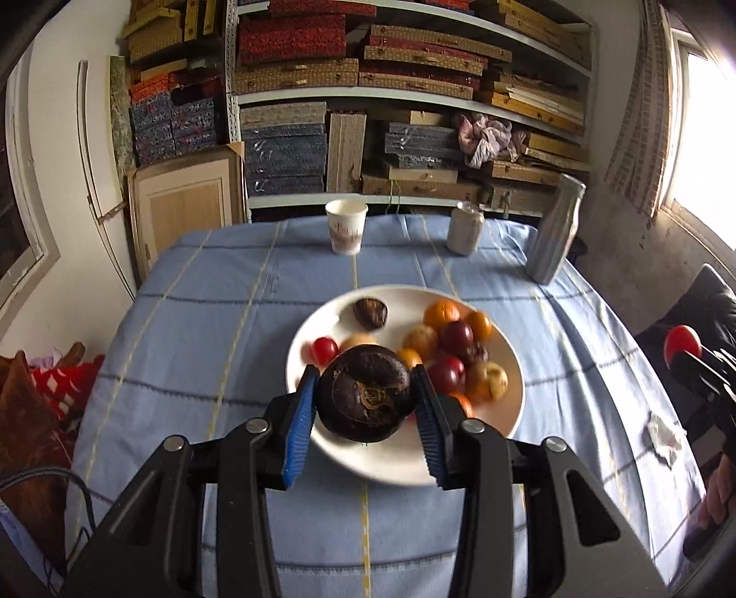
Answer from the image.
**In a horizontally flipped copy of this photo, is the tall silvery bottle @ <558, 227> to the right or left of the paper cup?**
left

**To get the tall silvery bottle @ <558, 227> more centred, should the arm rotate the camera a bit left?**
no

**Would `dist(the dark brown fruit @ <364, 401>) > dist(the red tomato @ <325, 349>)` evaluate to true, with dist measured from the camera?**
no

**A rope from the camera is just long enough to reach the red tomato @ <325, 349>. Would it reach the paper cup too?**
no

**If a lamp at the camera lit two equally pale objects, which would get less light, the tall silvery bottle @ <558, 227> or the dark brown fruit @ <364, 401>?**
the tall silvery bottle

